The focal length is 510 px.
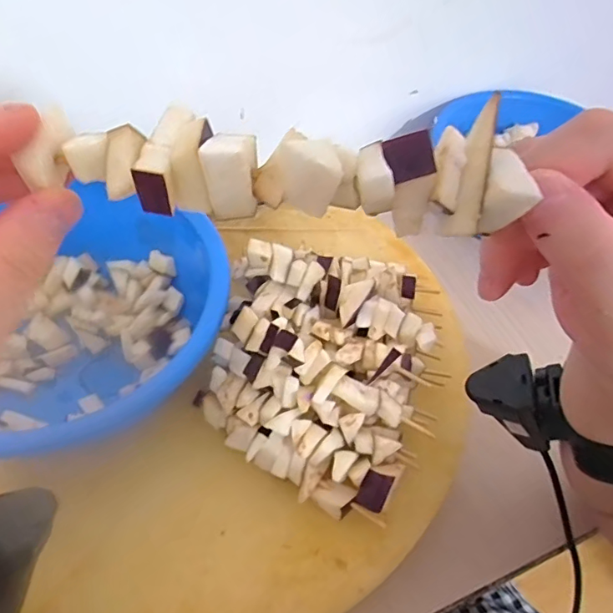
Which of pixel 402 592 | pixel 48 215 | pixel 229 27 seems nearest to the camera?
pixel 48 215

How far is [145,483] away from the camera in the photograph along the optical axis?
0.33 meters

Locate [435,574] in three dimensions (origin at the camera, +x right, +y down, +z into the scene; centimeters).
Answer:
(9.1, 19.0, 36.1)

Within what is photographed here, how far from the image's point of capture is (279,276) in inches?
13.48

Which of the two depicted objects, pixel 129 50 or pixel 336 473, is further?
pixel 129 50

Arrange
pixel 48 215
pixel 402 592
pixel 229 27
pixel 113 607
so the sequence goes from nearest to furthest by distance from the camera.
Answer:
pixel 48 215 < pixel 113 607 < pixel 402 592 < pixel 229 27

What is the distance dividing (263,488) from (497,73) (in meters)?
1.49

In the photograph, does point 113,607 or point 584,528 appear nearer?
point 113,607

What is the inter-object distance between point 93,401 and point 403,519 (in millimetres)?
223

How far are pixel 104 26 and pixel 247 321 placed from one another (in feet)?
2.35

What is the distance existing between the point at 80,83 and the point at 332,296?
30.20 inches

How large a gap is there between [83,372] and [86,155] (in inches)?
10.82

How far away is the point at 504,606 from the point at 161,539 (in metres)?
0.35

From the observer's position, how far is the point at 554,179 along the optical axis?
0.450 ft

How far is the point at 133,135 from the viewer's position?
13.6 cm

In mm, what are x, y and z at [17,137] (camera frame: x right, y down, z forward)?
(-73, -43, 128)

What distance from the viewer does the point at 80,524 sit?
1.006 ft

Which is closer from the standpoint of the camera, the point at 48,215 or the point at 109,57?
the point at 48,215

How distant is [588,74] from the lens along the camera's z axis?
44.75 inches

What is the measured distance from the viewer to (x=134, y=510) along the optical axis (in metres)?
0.32

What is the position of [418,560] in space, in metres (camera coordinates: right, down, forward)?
(0.080, 0.182, 0.363)

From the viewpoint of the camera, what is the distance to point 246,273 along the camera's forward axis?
1.225ft

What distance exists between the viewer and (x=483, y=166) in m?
0.14
